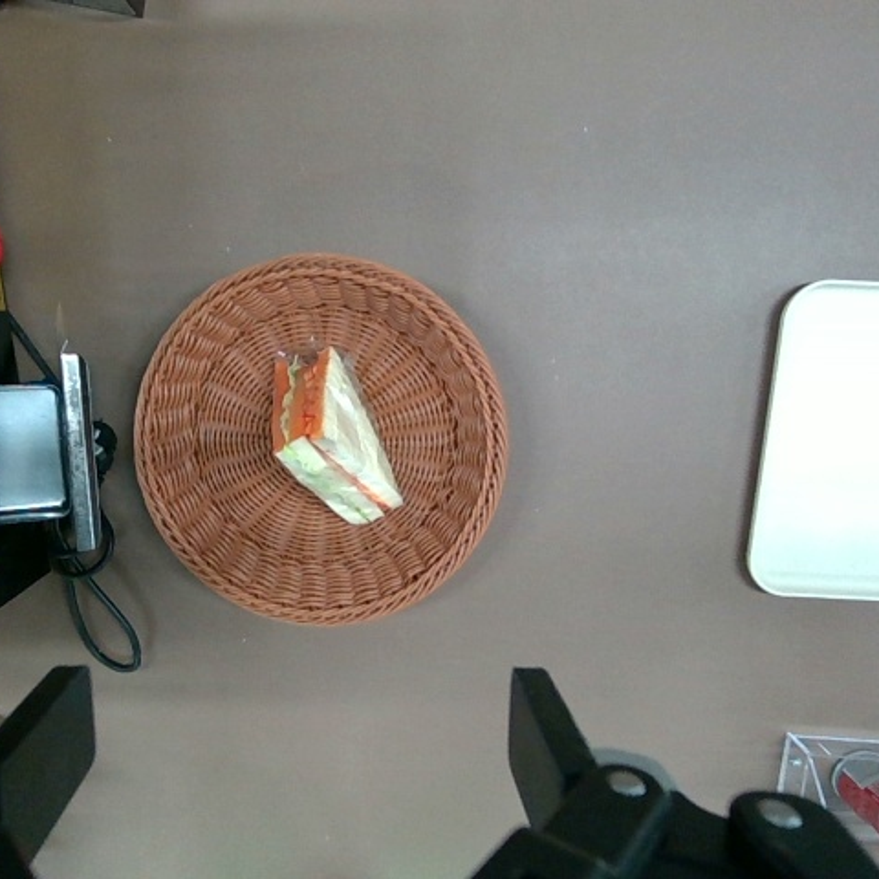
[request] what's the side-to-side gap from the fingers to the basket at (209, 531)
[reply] Roughly 4.4 in to the left.
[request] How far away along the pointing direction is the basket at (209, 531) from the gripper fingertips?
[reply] Close to 16.6 in.
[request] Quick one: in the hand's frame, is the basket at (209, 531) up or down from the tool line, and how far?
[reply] Go 3.5 in down.
